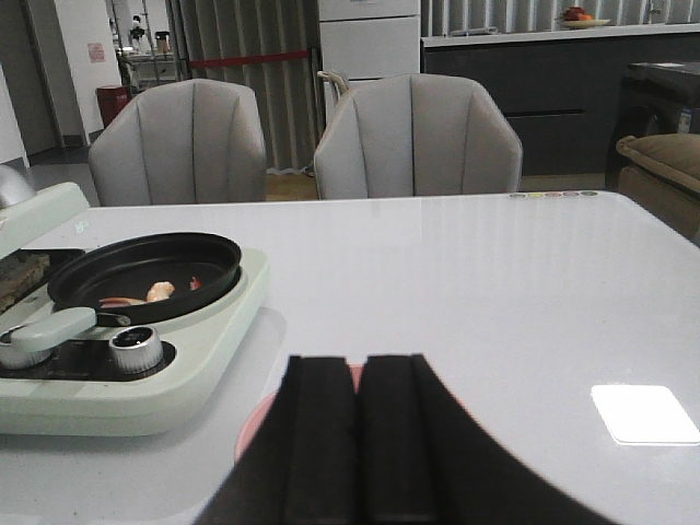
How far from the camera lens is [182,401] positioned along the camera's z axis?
359 millimetres

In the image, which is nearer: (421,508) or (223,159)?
(421,508)

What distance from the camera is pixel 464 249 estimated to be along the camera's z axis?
684mm

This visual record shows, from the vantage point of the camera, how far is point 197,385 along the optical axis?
1.208 ft

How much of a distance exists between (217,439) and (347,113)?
103.2 cm

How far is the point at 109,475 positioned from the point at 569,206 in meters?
0.718

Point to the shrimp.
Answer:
[154,291]

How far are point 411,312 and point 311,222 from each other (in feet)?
1.051

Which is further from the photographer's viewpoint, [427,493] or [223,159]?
[223,159]

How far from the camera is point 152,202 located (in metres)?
1.530

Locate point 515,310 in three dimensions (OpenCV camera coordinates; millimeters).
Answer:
(160, 59, 533)

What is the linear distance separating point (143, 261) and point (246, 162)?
850mm

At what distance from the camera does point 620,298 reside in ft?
1.793

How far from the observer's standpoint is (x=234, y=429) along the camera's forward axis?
0.395 metres

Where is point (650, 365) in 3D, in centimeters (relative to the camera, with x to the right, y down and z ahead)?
(24.1, 9.3, 43.9)

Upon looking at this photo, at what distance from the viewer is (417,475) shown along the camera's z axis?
0.253 feet

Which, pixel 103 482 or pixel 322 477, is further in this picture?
pixel 103 482

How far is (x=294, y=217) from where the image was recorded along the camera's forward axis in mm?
848
